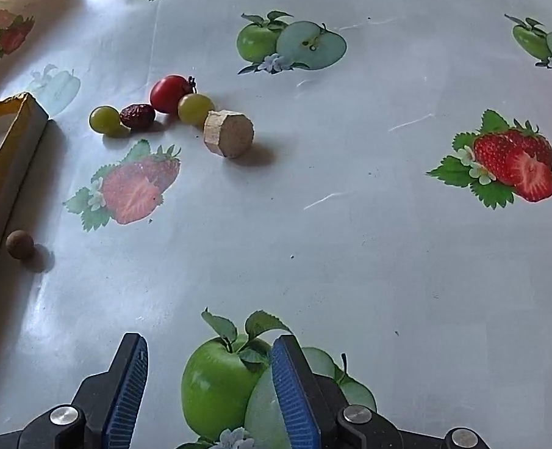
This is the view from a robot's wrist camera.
Q1. Please report the distance between the lens and pixel (484, 268).
[A] 6.6 inches
[B] 12.7 inches
A1. [A]

Q2. So how far away from us is pixel (485, 391) in this picture?
[A] 5.4 inches
[B] 3.0 inches
A2. [A]

Q3. From where the camera stands, is pixel (177, 441) or pixel (508, 162) closer?
[A] pixel (177, 441)
[B] pixel (508, 162)
A3. [A]

Q4. Depth to pixel (183, 345), please.
[A] 14.2 inches
[B] 28.7 inches
[C] 7.0 inches
[D] 3.5 inches
A4. [C]

Q5. So how far away from us is pixel (336, 83) in this picture?
[A] 47.2 inches
[B] 10.2 inches
[C] 4.7 inches
[D] 21.9 inches
A5. [B]

Q6. How much is the distance from pixel (177, 441) to pixel (485, 391)?
[A] 3.0 inches
[B] 1.6 inches
[C] 5.6 inches
[D] 0.9 inches
A6. [C]

Q7. How far is pixel (336, 83) from pixel (183, 345)?
[A] 8.0 inches
[B] 4.0 inches
A7. [A]

